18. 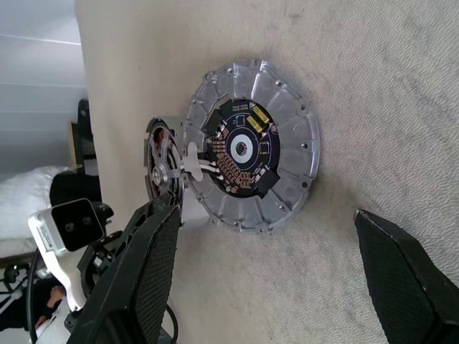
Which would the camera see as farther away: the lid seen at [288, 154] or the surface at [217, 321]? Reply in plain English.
The more distant is the surface at [217, 321].

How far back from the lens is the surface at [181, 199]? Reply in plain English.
About 18.3cm from the camera.

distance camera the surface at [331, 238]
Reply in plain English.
It's roughly 11.8cm from the lens.

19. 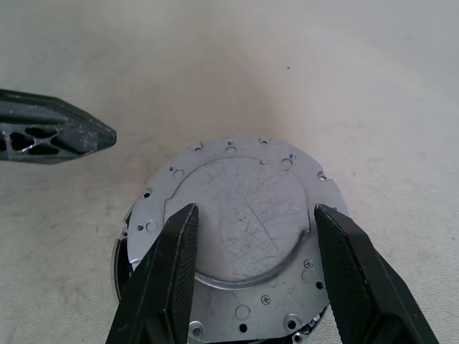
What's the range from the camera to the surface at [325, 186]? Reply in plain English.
10.8cm or so.

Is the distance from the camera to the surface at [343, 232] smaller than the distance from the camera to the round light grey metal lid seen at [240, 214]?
Yes.

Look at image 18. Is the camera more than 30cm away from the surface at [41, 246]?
No.

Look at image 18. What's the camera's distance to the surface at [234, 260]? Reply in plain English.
It's 17.7cm away.

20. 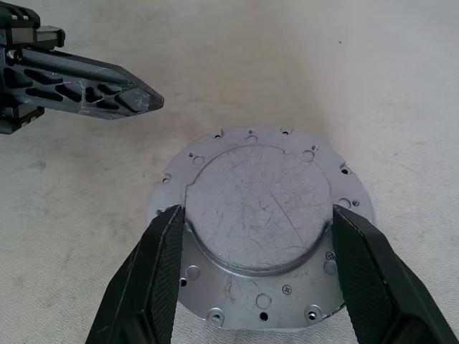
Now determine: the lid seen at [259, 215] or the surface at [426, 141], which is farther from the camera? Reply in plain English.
That would be the surface at [426, 141].

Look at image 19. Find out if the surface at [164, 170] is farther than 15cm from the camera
No.

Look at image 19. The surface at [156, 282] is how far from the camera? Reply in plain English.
6.5cm, roughly.

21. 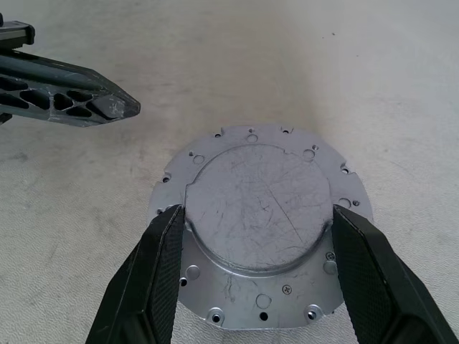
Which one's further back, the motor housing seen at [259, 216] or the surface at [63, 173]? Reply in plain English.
The surface at [63, 173] sits farther back.

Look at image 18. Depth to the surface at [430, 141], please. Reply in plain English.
Looks like 8.9cm.

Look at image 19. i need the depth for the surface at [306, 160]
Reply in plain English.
I'd say 11.5cm.

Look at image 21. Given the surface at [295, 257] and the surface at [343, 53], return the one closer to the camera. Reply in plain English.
Should be the surface at [295, 257].

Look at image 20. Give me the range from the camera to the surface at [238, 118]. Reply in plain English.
Approximately 19.8cm.

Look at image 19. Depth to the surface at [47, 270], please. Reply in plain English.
That's 14.0cm.

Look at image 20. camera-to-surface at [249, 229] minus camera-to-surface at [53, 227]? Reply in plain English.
Approximately -5.8cm.

